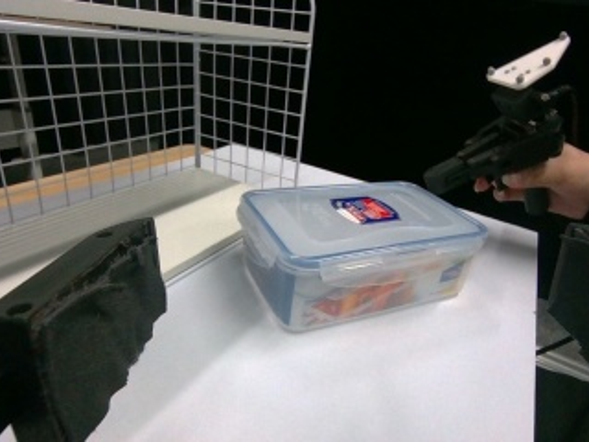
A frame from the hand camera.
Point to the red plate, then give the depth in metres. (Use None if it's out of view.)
None

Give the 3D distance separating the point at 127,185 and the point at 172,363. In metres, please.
Measured point to point, the point at 127,185 and the point at 172,363 are 0.311 meters apart.

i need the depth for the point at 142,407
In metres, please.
From the viewpoint of this photo, the point at 142,407 is 0.228 meters away.

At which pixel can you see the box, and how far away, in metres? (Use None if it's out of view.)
361,249, 0.282 meters

